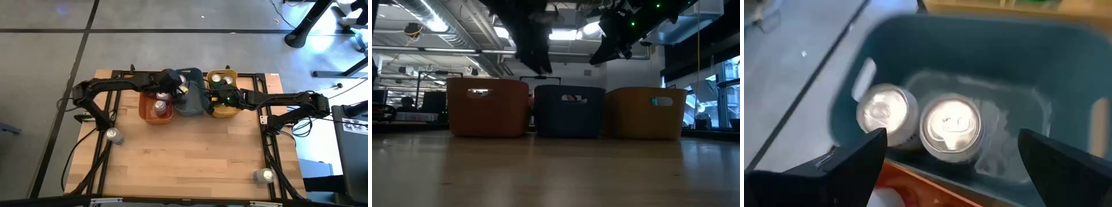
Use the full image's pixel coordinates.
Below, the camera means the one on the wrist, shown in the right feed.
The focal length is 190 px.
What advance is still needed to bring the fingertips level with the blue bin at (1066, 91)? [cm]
It's 13.0 centimeters.
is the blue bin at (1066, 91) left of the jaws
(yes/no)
No.
